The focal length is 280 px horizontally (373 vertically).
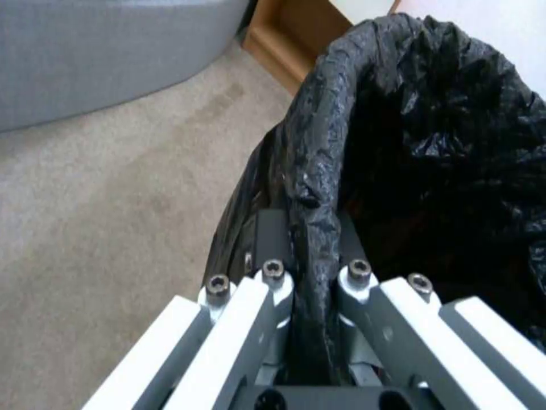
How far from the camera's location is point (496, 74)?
0.167m

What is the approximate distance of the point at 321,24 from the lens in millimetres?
1208

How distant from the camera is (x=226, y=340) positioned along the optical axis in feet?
0.227

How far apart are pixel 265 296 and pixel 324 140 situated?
5.8cm

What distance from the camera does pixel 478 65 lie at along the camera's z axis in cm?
16.7

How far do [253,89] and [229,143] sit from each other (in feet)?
0.906

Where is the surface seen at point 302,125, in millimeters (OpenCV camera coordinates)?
(13, -27, 126)

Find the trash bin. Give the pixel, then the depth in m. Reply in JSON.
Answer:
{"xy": [432, 142], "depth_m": 0.198}

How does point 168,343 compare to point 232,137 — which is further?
point 232,137

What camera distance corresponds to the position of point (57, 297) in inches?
14.80

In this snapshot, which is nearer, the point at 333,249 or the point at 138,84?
the point at 333,249

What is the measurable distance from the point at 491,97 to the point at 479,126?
0.018m

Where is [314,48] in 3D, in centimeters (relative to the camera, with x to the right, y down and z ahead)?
(18.9, -52.7, 124.8)

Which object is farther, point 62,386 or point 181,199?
point 181,199

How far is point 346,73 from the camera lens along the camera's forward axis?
0.441ft

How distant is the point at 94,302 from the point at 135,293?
5.6cm

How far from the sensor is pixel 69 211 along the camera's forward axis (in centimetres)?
44.1

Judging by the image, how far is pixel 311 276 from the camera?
9.7 cm
